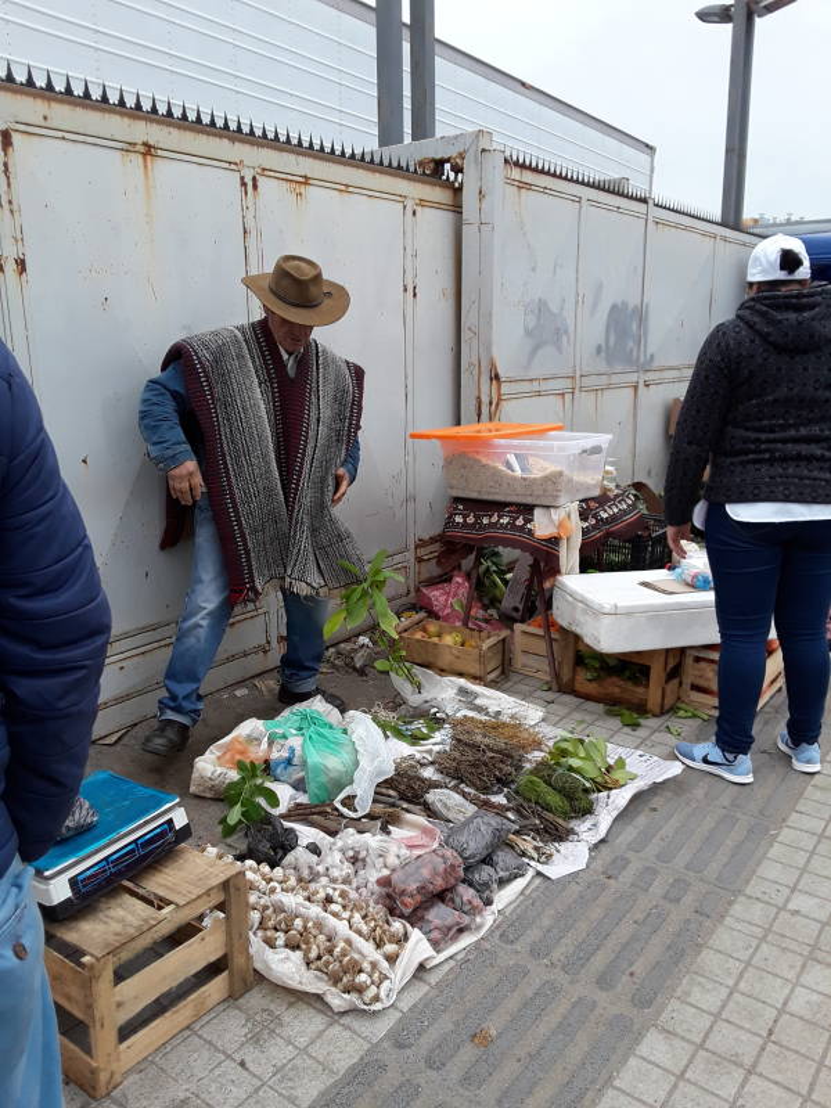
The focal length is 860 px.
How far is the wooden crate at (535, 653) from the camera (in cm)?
478.5
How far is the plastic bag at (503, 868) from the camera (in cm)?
298.8
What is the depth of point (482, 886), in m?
2.892
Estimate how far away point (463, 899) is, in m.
2.766
